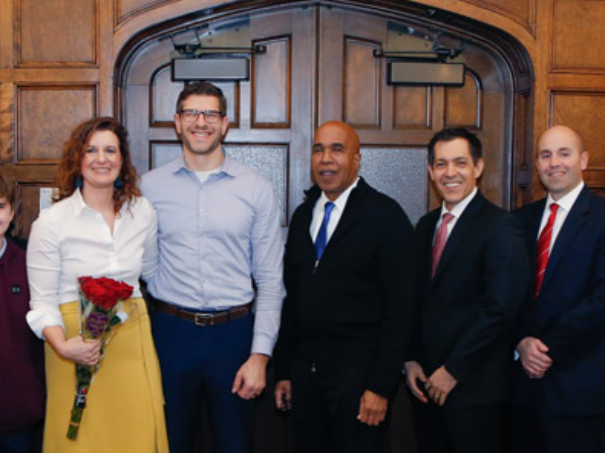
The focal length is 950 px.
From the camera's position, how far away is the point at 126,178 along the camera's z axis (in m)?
3.38

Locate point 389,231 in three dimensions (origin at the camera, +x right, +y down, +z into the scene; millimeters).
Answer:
(311, 22, 3461)

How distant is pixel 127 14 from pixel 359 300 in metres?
1.56

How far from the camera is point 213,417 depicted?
358cm

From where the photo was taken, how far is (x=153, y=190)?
3.56 m

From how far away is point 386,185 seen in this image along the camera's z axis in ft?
14.0

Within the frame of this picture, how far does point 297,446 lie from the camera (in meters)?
3.61

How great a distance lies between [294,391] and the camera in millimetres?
3590

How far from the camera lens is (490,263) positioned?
344cm

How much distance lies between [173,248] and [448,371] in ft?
3.60

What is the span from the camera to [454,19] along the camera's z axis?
4.17m

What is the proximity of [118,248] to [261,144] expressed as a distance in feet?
3.49

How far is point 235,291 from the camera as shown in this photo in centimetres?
353

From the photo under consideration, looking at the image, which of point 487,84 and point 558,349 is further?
point 487,84

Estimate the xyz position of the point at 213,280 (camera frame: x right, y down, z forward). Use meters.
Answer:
(-0.33, 0.20, 3.49)

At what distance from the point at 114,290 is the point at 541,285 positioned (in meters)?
1.57

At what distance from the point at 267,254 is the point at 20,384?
3.35 ft

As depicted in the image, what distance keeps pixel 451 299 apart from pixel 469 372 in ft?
0.90

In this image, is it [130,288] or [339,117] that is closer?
[130,288]

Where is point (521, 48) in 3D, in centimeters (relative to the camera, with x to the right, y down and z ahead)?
(92, -75, 416)

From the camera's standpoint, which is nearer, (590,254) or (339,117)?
(590,254)
